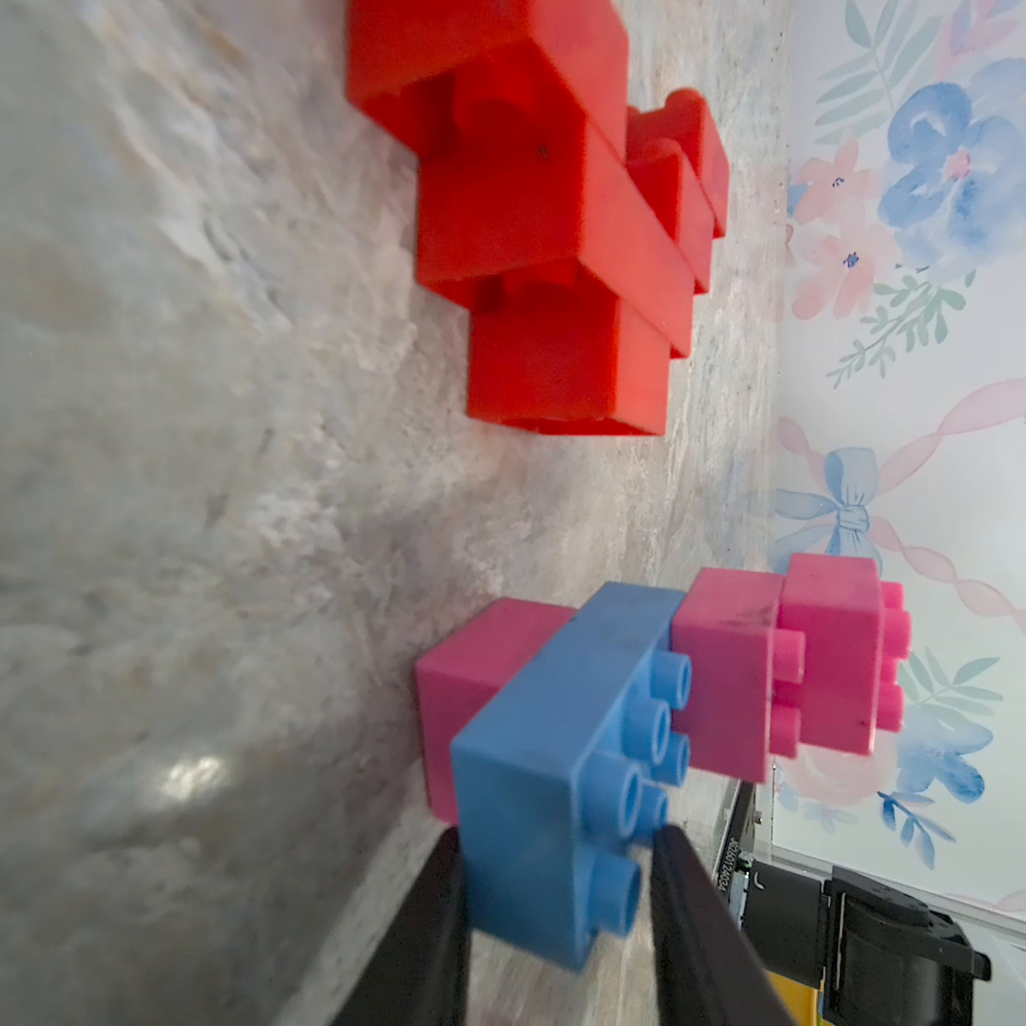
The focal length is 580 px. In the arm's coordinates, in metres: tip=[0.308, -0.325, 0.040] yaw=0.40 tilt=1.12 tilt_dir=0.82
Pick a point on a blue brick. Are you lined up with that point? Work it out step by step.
Blue brick: at (551, 801)
Where the gripper would land if lowered straight down: (446, 807)
Offset right in the image ≈ -0.019 m (as if seen from straight overhead; perspective puts the point's pixel right of the landing spot)
Offset up in the image ≈ 0.020 m
Image right, in the arm's axes = (cos(yaw), sin(yaw)) = (cos(0.40), sin(0.40)) = (0.921, 0.389)
Image up, in the arm's axes = (-sin(yaw), cos(yaw)) = (-0.389, 0.921)
Move = offset right * image right + offset up * image up = -0.019 * (0.921, 0.389) + 0.020 * (-0.389, 0.921) = (-0.025, 0.011) m
Target = tip + move = (0.308, -0.325) + (-0.025, 0.011) = (0.283, -0.314) m
Length of the move = sqrt((-0.025)^2 + 0.011^2) = 0.027 m
Lined up (within 0.02 m)? 0.027 >= 0.02, so no
